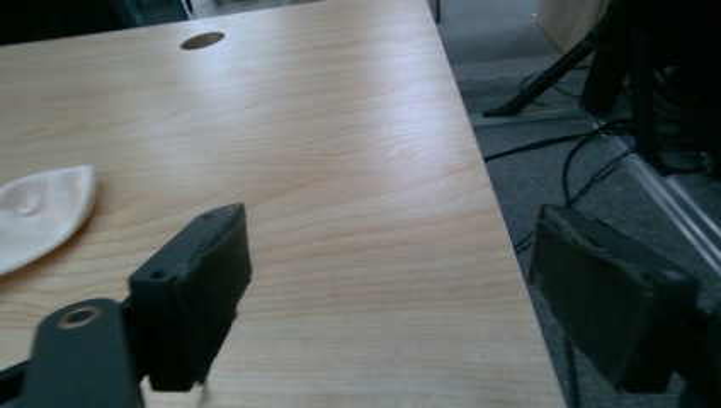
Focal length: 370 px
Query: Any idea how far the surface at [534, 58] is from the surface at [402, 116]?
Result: It's about 66.8 inches.
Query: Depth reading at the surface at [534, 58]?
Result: About 64.3 inches from the camera.
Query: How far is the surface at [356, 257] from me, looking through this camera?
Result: 6.5 inches or so.
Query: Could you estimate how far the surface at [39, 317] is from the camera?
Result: Around 6.5 inches.
